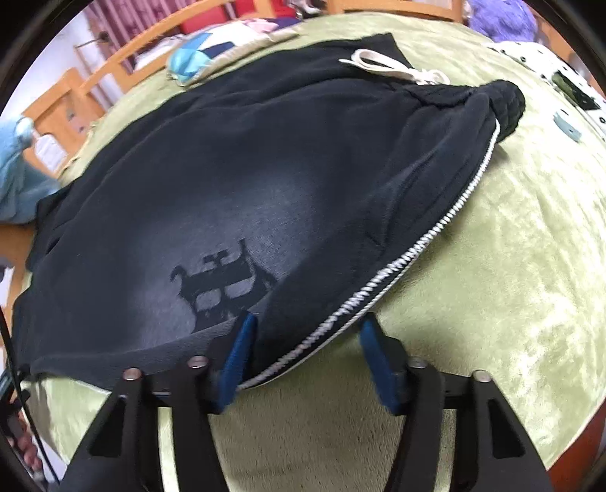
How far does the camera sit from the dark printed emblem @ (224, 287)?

13.0cm

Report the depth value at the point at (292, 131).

16.0cm

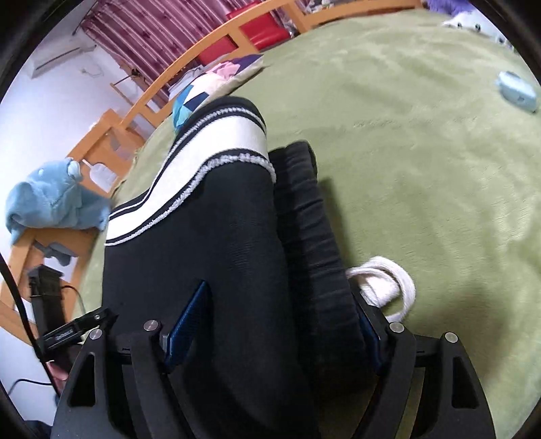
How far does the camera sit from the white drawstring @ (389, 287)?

9.6cm

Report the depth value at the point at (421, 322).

7.9cm

